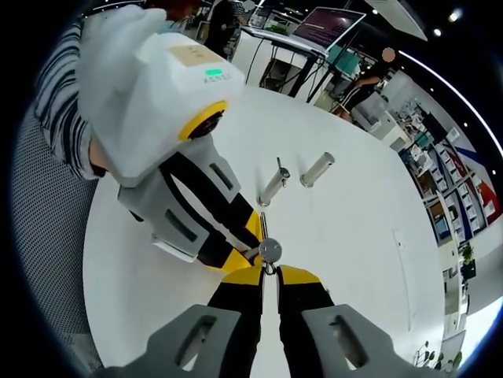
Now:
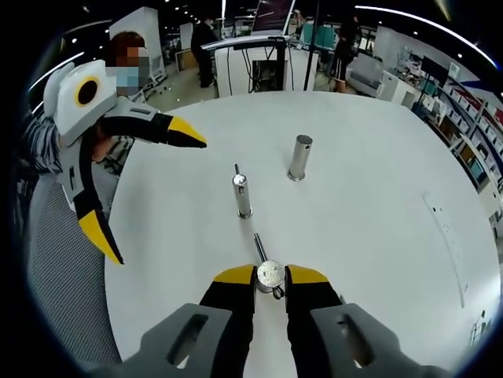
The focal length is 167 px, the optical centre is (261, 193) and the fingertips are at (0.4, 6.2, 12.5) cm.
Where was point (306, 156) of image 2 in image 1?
[324, 170]
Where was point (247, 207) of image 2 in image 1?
[271, 197]
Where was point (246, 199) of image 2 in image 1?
[277, 190]
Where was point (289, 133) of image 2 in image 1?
[305, 144]
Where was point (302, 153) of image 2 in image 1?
[322, 167]
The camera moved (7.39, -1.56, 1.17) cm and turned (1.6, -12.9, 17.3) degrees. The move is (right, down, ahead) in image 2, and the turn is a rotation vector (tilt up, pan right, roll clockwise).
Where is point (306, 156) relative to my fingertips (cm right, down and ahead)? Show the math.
Match in image 1: (324, 170)
Lens distortion: small
Corrected for the turn = (324, 170) rotated by (-1.6, 12.9, -17.3) degrees = (360, 147)
Disparity in x = 360 - 306 = 54 px
Pixels from centre = 360 - 261 = 99 px
Depth = (focal length * move right - pixels from centre * move ahead) / disparity = (167 * 7.39 - 99 * 1.17) / 54 = (1234.13 - 115.83) / 54 = 1118.3 / 54 = 20.7 cm
Right of the camera: about 5.7 cm
Down from the camera: about -4.7 cm
Offset = (right, down, depth) - fingertips = (5.7, -4.7, 20.7) - (0.4, 6.2, 12.5) = (5.3, -10.9, 8.2) cm
Would the fingertips close on that exact spot? no
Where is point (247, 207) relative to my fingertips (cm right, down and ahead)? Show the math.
Match in image 1: (271, 197)
Lens distortion: small
Corrected for the turn = (271, 197) rotated by (-1.6, 12.9, -17.3) degrees = (311, 193)
Disparity in x = 311 - 247 = 64 px
Pixels from centre = 311 - 261 = 50 px
Depth = (focal length * move right - pixels from centre * move ahead) / disparity = (167 * 7.39 - 50 * 1.17) / 64 = (1234.13 - 58.5) / 64 = 1175.63 / 64 = 18.4 cm
Right of the camera = (x - centre x) * depth / focal length = (247 - 261) * 18.4 / 167 = -1.5 cm
Down from the camera = (y - centre y) * depth / focal length = (207 - 193) * 18.4 / 167 = 1.5 cm
Offset = (right, down, depth) - fingertips = (-1.5, 1.5, 18.4) - (0.4, 6.2, 12.5) = (-1.9, -4.7, 5.9) cm
Would the fingertips close on that exact spot? no
